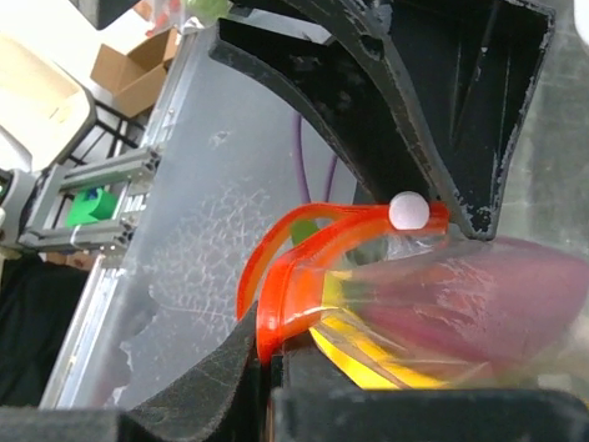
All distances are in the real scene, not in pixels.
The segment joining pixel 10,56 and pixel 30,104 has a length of 0.214 m.
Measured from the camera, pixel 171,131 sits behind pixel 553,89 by 0.386 m.
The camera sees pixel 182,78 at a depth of 0.888 m.
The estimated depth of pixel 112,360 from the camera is 0.664 m.
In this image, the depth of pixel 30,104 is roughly 2.511 m.
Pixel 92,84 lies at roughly 2.740 m from the camera.
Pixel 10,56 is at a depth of 2.424 m.
